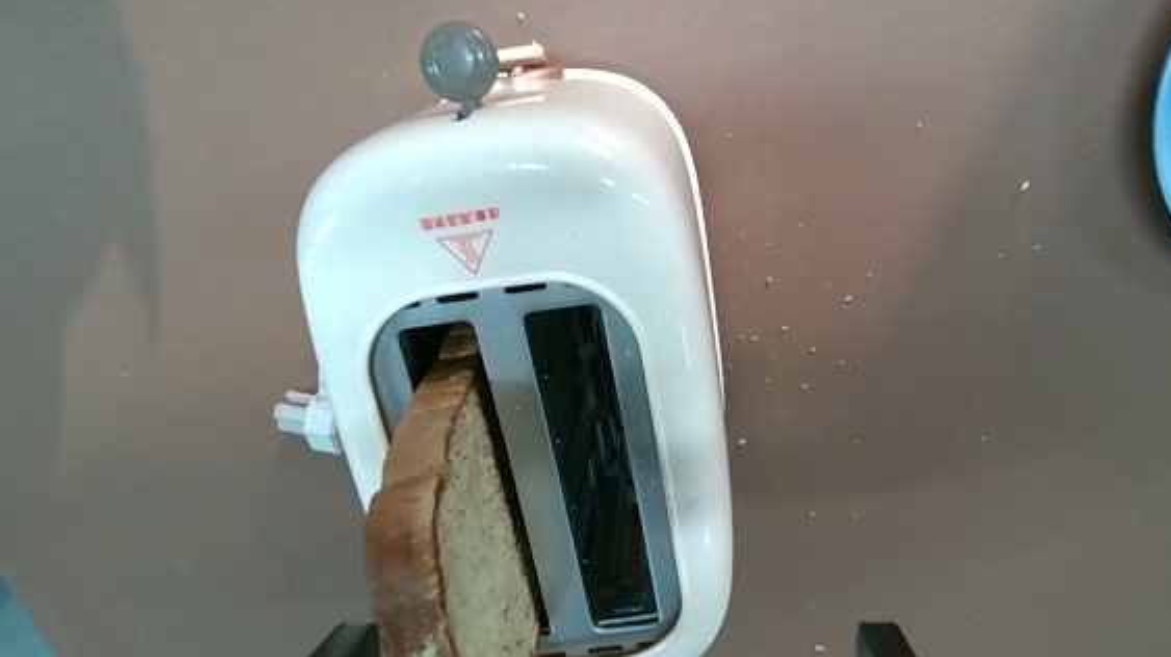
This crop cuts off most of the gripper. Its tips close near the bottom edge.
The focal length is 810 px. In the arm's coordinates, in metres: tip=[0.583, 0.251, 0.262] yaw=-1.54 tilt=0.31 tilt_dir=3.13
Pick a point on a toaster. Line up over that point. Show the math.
Toaster: pixel (523, 306)
Where the gripper would land: (643, 401)
Offset right in the picture ≈ -0.037 m
Offset up in the picture ≈ 0.032 m
Picture right, in the arm's axes = (cos(yaw), sin(yaw)) = (cos(-1.54), sin(-1.54)) = (0.031, -1.000)
Picture up, in the arm's axes = (-sin(yaw), cos(yaw)) = (1.000, 0.031)
Move = offset right × picture right + offset up × picture up = -0.037 × (0.031, -1.000) + 0.032 × (1.000, 0.031) = (0.031, 0.038) m
Target = tip + move = (0.583, 0.251) + (0.031, 0.038) = (0.614, 0.289) m
Length of the move = √(0.031² + 0.038²) = 0.049 m
Lined up before moving (within 0.02 m)? 0.049 ≥ 0.02, so no
